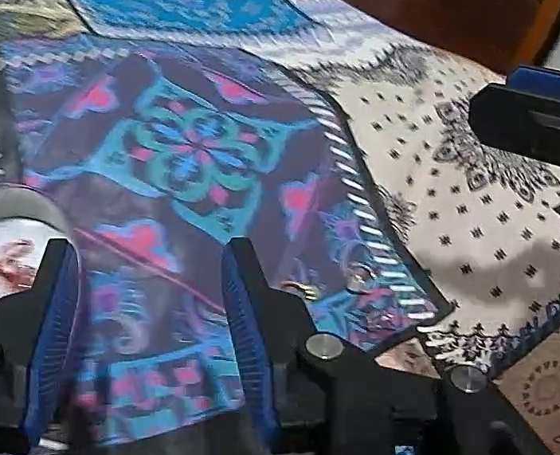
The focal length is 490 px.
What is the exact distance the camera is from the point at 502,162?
0.307 metres

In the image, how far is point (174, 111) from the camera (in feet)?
0.881

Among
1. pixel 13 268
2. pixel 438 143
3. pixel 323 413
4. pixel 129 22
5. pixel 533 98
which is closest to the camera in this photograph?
pixel 323 413

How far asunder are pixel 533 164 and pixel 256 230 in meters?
0.213

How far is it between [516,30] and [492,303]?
1807mm

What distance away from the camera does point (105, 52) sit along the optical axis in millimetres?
282

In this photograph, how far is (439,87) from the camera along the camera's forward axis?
1.151 feet

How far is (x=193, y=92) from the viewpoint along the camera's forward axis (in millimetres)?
288

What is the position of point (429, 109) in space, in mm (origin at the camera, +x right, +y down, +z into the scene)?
(113, -81, 344)

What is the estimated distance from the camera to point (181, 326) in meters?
0.222

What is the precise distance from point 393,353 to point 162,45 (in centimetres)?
25.4

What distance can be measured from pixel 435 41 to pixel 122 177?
5.705 feet

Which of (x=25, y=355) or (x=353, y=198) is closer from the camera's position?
(x=25, y=355)

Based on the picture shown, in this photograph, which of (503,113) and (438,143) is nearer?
(503,113)

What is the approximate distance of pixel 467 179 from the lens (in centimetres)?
30.1

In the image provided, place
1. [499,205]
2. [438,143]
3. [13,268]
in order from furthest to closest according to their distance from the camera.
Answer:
[438,143], [499,205], [13,268]

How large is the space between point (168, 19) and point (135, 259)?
28.9cm

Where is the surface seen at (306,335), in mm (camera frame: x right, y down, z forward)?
(5, 19, 88)

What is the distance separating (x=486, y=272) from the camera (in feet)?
0.890

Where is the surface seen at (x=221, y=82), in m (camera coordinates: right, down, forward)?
(-0.037, -0.093, 0.303)

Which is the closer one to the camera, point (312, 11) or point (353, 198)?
point (353, 198)

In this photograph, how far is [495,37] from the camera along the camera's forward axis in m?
1.766

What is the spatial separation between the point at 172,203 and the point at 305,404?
180 millimetres
